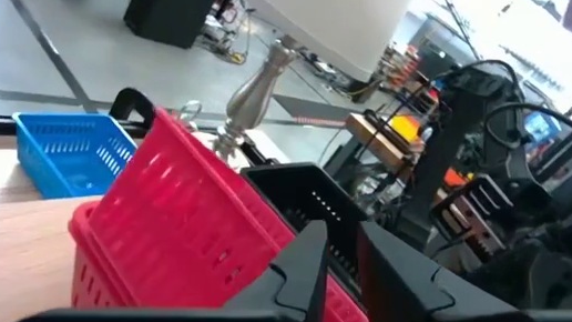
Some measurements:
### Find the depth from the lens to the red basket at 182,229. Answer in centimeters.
13.8 centimeters from the camera.

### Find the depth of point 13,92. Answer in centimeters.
Approximately 184.7 centimeters.

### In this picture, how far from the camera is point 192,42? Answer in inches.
Maybe 141.4 inches.

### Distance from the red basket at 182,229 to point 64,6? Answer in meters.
They're about 3.421 meters apart.

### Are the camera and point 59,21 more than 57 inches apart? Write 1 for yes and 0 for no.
1

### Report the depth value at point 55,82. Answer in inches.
Point 55,82 sits about 82.6 inches away.

